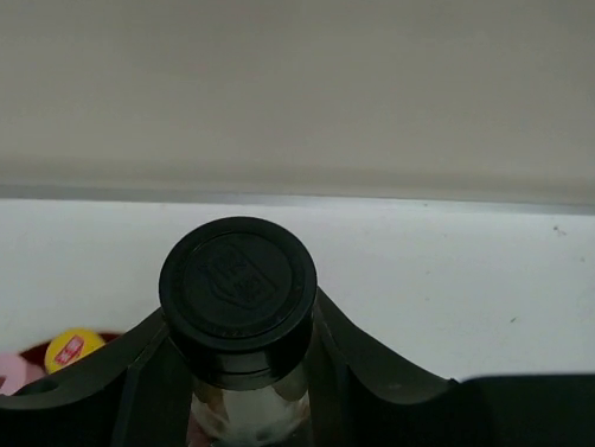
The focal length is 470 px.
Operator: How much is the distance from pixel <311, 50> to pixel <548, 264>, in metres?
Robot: 0.351 meters
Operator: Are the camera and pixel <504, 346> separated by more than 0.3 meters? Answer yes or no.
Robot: Yes
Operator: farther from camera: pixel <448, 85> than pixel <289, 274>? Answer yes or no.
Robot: Yes
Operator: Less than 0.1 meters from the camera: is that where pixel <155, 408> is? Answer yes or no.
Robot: Yes
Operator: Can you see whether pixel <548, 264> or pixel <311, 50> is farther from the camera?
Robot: Pixel <548, 264>
